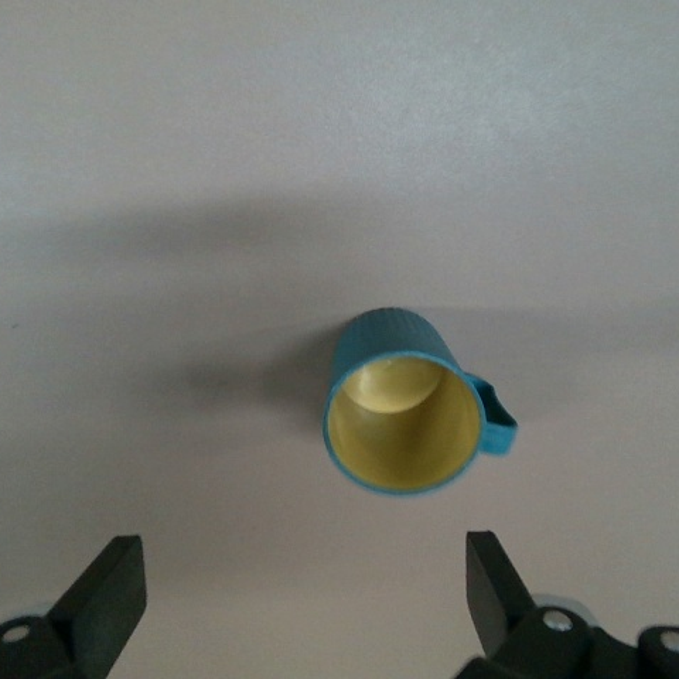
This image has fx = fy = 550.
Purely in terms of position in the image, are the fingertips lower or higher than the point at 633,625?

higher

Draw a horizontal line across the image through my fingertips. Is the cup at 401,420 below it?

no

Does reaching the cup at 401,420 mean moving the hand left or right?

right

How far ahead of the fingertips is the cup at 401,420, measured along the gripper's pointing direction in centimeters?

20.3

